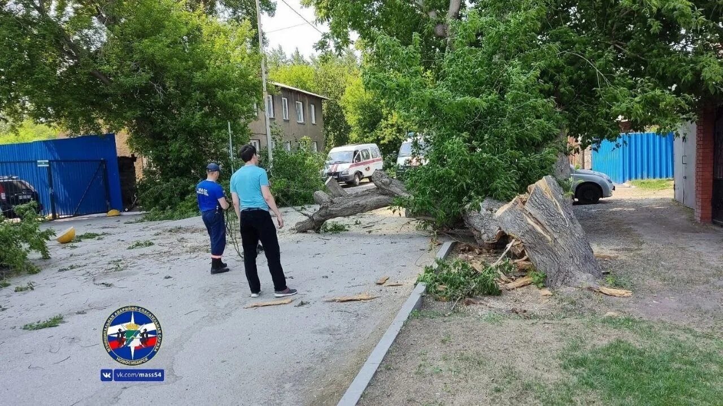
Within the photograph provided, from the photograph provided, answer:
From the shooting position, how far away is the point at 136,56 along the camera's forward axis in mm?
15383

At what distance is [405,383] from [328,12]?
12006 millimetres

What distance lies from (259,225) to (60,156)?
589 inches

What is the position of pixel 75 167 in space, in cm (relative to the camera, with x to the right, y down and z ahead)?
(-967, -120, 1697)

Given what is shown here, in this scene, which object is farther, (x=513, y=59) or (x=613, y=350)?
(x=513, y=59)

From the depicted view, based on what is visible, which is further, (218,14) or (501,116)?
(218,14)

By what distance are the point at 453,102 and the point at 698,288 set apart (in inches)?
159

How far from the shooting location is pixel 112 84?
15.8 meters

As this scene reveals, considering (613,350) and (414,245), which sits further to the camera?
(414,245)

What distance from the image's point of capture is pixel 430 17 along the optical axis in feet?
40.2

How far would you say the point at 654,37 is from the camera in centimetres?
863

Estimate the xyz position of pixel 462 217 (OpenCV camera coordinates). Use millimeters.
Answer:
(1761, 257, 8773)

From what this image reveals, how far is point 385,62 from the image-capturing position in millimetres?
9234

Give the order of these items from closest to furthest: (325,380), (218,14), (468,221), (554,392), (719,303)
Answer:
(554,392) → (325,380) → (719,303) → (468,221) → (218,14)

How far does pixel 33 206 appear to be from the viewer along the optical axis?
9.00 m

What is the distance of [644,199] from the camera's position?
1541 cm

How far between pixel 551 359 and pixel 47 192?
675 inches

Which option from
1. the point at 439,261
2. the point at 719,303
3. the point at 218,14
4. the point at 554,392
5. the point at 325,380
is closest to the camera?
the point at 554,392

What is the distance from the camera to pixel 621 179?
21938 millimetres

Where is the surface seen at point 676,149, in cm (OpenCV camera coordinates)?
(908, -155, 1448)

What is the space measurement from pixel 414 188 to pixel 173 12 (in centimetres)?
1195

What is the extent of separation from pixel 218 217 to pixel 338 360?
3.95 meters

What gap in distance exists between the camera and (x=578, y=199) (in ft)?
49.4
